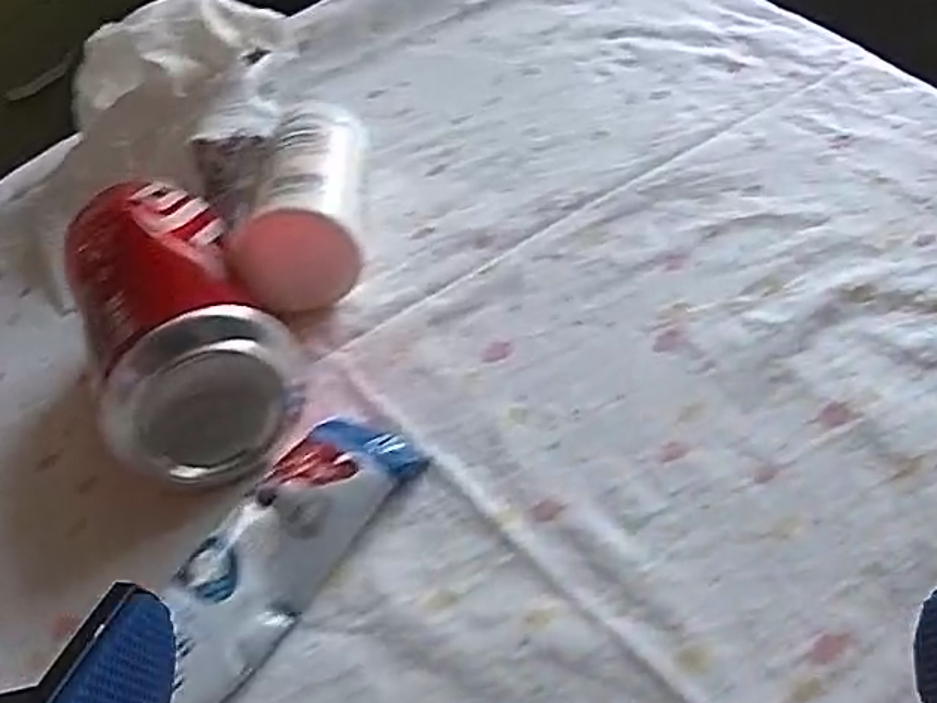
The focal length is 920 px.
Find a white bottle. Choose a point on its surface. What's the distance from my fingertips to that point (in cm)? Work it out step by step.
Where the fingertips would meet: pixel (531, 585), depth ~ 13.1 cm
White bottle: pixel (297, 254), depth ~ 31.0 cm
Ahead = object depth - fingertip depth = 31.0 - 13.1 = 17.9 cm
Right of the fingertips ~ -8.1 cm
Down from the fingertips ~ -6.6 cm
Straight-line distance = sqrt(ahead**2 + right**2 + down**2) = sqrt(17.9**2 + (-8.1)**2 + (-6.6)**2) = 20.7 cm
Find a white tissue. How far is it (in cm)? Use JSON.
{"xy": [155, 72], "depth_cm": 37.2}
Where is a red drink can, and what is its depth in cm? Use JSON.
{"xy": [197, 381], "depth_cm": 24.5}
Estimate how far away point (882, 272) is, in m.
0.294
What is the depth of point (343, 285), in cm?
32.1
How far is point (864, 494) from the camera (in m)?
0.238
